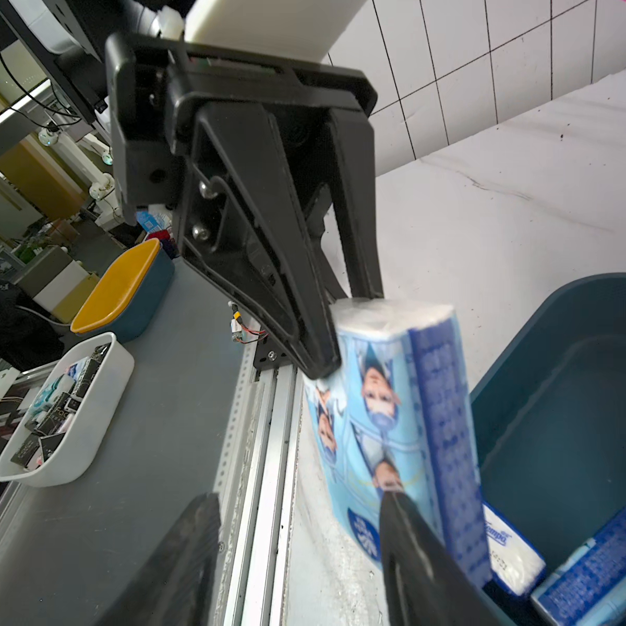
Input: Tell me which way, left or right, the TCP should go for the blue packet at x=391, y=413.
Output: Right
Input: Tell me whether the hand should shift up or down, as the wrist camera sees it, to point at the blue packet at x=391, y=413.
Output: Up
Input: distance from camera to the blue packet at x=391, y=413?
Output: 0.086 metres
